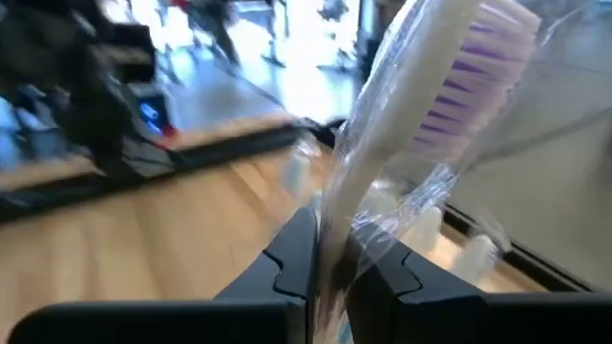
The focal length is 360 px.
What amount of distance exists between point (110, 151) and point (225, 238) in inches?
9.04

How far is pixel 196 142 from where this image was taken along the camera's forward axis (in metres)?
0.647

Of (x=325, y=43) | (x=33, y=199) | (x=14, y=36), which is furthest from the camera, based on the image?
(x=325, y=43)

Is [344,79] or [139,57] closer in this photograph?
[139,57]

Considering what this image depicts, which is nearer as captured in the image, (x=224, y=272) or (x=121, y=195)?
(x=224, y=272)

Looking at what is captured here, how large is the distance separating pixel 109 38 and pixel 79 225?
274 millimetres

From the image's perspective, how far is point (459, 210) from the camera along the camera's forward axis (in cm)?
47.5

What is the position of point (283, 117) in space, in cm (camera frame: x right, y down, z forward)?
(-4.8, -11.8, 76.8)

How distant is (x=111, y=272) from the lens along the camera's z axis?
0.399 meters

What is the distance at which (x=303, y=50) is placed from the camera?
420.4cm

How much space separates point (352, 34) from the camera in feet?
13.084

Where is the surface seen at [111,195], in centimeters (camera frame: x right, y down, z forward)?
(-29.2, 3.5, 53.1)

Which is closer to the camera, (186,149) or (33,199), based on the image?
(33,199)

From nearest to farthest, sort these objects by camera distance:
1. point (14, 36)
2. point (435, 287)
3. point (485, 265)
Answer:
point (435, 287) < point (485, 265) < point (14, 36)

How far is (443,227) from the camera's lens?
46.7cm

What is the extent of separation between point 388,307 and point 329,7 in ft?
14.224

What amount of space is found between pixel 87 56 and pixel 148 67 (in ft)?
0.179

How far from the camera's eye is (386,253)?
0.076 metres

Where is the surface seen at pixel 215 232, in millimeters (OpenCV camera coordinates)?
(-117, 77, 461)

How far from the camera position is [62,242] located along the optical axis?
0.444 metres

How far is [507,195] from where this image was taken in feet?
6.740

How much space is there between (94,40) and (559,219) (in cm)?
220.6

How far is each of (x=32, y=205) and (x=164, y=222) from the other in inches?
7.35
